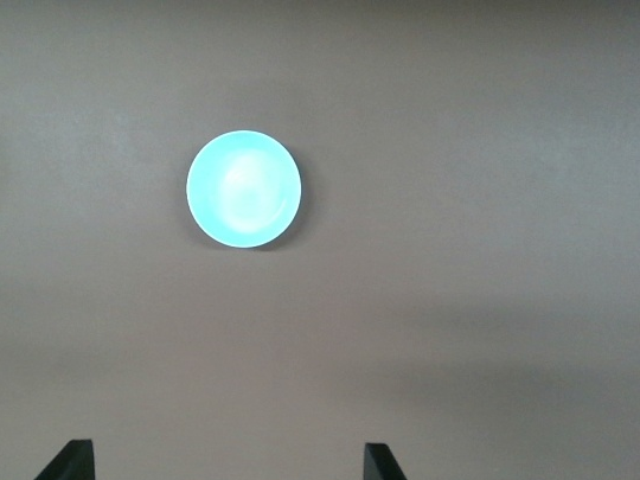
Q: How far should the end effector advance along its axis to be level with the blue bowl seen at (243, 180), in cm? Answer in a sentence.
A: To be level with the blue bowl seen at (243, 180), the gripper must still advance 36.7 cm.
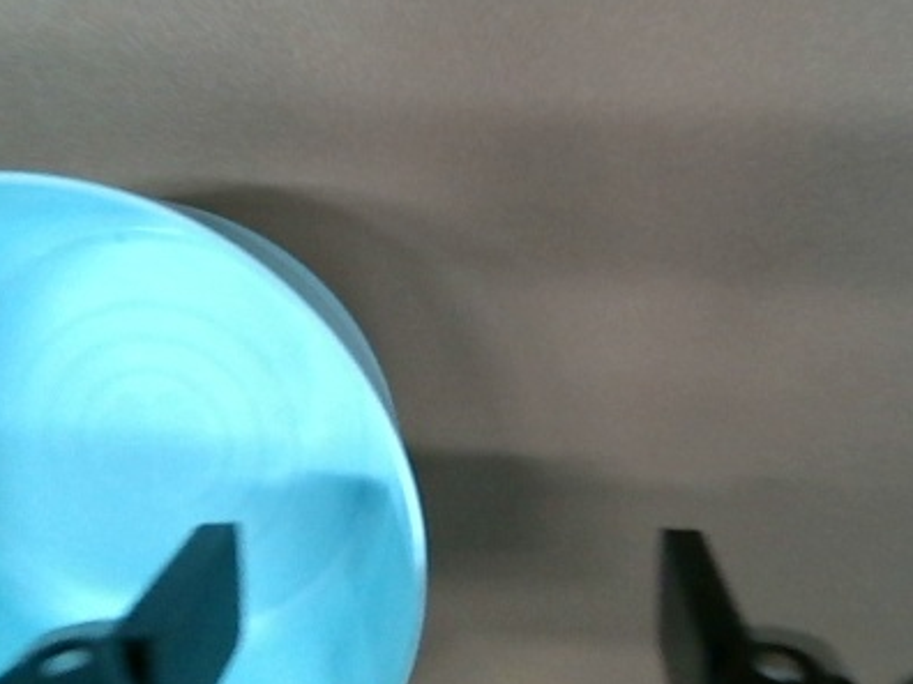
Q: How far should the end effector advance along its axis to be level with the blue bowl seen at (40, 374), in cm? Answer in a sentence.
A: To be level with the blue bowl seen at (40, 374), the gripper must still advance 1.0 cm.
